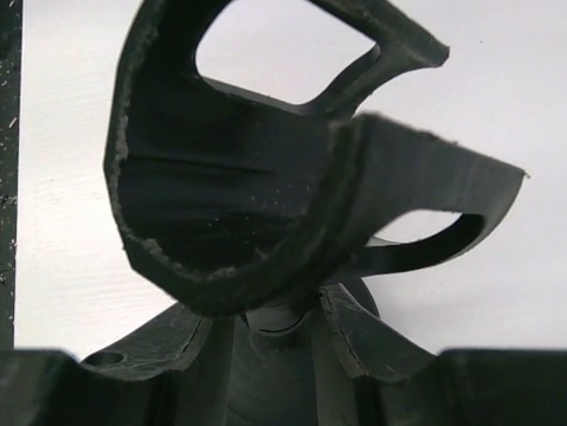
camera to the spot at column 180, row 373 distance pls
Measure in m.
0.066 metres
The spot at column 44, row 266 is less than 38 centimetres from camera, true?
Yes
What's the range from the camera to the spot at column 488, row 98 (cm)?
32.5 centimetres
